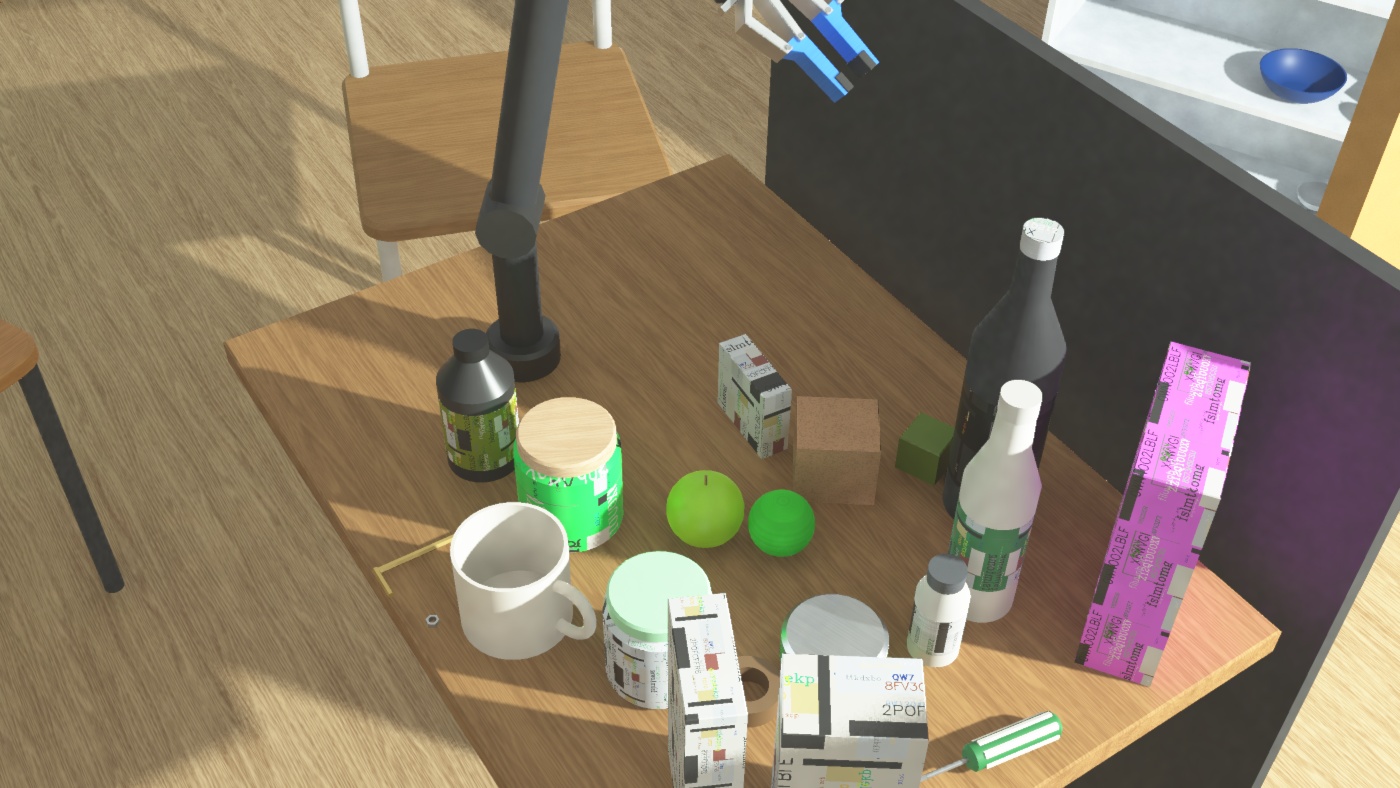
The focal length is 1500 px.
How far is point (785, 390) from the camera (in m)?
1.314
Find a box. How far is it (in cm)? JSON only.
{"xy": [754, 396], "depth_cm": 132.5}
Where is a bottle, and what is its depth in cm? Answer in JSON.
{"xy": [939, 612], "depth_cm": 114.9}
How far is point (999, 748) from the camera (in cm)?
111.7
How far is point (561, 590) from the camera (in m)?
1.154
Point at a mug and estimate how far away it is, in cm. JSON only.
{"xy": [516, 561], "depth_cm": 124.9}
